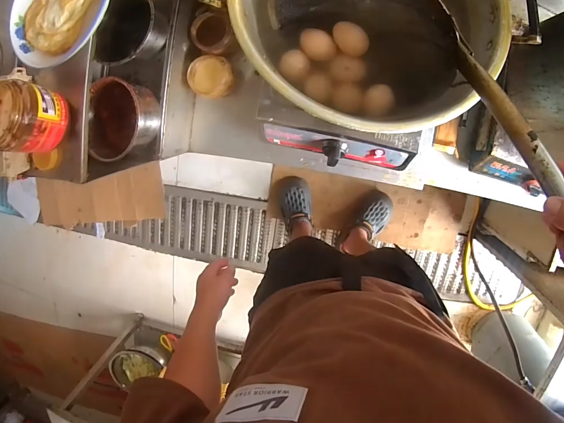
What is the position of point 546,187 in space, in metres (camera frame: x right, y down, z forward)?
(0.233, -0.023, 0.244)

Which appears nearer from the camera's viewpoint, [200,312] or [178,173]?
[200,312]

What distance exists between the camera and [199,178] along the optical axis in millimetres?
1332

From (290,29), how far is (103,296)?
155.3 centimetres

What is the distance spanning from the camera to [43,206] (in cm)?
145.1

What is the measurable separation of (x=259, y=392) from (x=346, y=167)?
51.5 cm

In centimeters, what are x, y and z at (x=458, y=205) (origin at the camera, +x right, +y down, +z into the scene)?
(67.7, -2.5, 122.5)

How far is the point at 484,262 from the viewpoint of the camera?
1.283 meters

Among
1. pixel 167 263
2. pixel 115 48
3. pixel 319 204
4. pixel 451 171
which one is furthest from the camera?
pixel 167 263

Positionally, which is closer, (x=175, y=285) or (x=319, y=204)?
(x=319, y=204)

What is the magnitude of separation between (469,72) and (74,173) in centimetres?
46.8

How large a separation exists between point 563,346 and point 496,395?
0.675 meters

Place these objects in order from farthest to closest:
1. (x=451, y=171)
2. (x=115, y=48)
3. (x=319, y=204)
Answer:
(x=319, y=204) → (x=451, y=171) → (x=115, y=48)

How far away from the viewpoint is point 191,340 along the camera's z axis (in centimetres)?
50.5

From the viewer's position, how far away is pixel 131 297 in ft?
4.954

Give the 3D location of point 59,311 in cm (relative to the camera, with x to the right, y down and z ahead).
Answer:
(-126.3, 55.8, 162.9)

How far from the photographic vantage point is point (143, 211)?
1.404 metres

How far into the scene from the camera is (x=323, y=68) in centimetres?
45.6

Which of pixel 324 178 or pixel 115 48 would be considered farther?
pixel 324 178

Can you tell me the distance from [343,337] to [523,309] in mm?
1420

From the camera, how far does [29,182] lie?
1.466 m

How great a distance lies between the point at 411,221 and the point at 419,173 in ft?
2.053

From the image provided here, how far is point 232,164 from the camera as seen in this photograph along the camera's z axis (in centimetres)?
130.1
